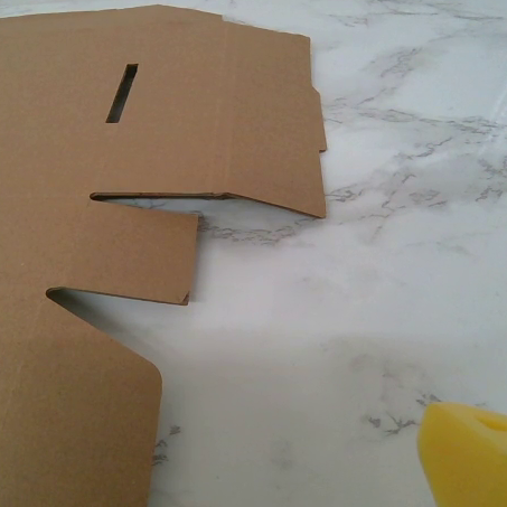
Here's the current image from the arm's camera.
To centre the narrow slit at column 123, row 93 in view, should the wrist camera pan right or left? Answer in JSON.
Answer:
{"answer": "left"}
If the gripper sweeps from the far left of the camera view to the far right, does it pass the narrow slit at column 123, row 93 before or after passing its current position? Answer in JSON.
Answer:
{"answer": "before"}
